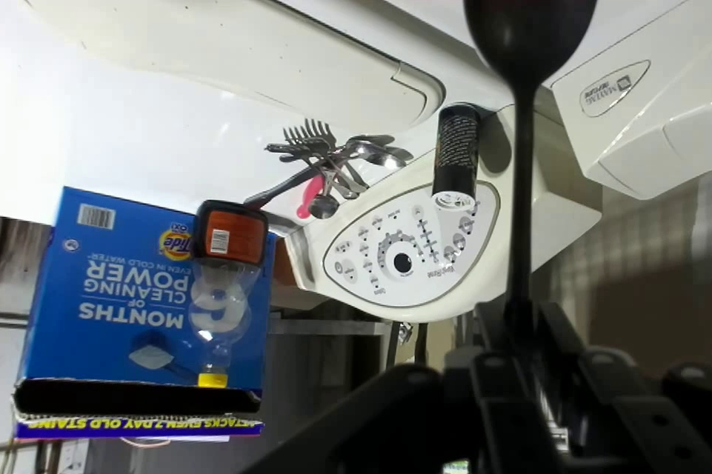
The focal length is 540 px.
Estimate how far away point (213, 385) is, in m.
0.736
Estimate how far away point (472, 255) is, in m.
0.587
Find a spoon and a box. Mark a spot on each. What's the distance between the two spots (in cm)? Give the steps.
Spoon: pixel (527, 34), depth ≈ 16.3 cm
Box: pixel (115, 346), depth ≈ 69.8 cm
Difference in the image plane ≈ 46.0 cm
Depth difference = 69.8 − 16.3 = 53.5 cm
Total distance = √(difference in the image plane² + depth difference²) = √(46.0² + 53.5²) = 70.6 cm
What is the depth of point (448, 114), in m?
0.507
